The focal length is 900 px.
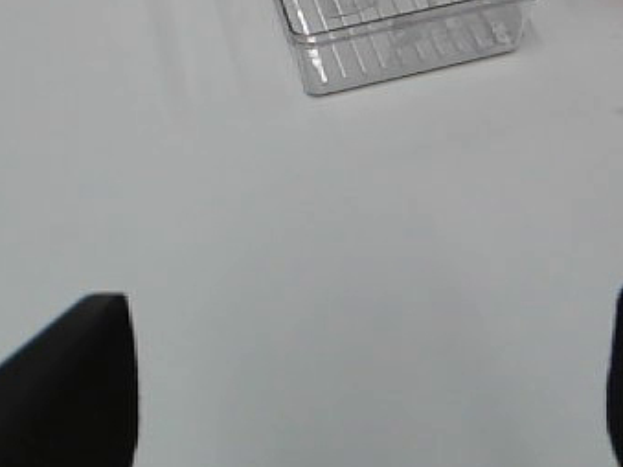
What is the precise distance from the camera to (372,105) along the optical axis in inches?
18.25

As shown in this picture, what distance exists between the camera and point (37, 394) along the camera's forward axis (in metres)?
0.09

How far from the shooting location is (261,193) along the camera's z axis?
43.6cm

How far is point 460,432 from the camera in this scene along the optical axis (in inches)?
14.49

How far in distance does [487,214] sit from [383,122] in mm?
75

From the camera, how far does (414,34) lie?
448mm

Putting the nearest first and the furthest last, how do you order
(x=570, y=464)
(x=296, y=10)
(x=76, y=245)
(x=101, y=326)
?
1. (x=101, y=326)
2. (x=570, y=464)
3. (x=76, y=245)
4. (x=296, y=10)

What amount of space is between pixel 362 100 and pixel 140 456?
20.2cm

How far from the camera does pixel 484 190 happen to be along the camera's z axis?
430 mm

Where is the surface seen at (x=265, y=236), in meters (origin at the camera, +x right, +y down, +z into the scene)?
(-0.021, 0.001, 0.423)

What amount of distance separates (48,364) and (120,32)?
0.43m

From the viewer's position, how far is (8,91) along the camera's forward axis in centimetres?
48.2

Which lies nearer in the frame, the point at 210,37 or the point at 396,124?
the point at 396,124

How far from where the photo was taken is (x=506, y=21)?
45.7 centimetres

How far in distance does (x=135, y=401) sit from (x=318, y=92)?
1.169 ft

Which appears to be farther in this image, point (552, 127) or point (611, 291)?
point (552, 127)

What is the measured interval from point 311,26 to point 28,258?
193 mm

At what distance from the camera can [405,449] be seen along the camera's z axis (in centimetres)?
36.6

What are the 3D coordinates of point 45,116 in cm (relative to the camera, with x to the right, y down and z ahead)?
(-13.6, -6.0, 47.0)

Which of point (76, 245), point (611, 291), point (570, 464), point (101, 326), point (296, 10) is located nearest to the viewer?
point (101, 326)

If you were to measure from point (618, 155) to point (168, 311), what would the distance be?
0.741 feet

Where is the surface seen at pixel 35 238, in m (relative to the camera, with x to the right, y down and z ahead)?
(-0.126, 0.001, 0.431)
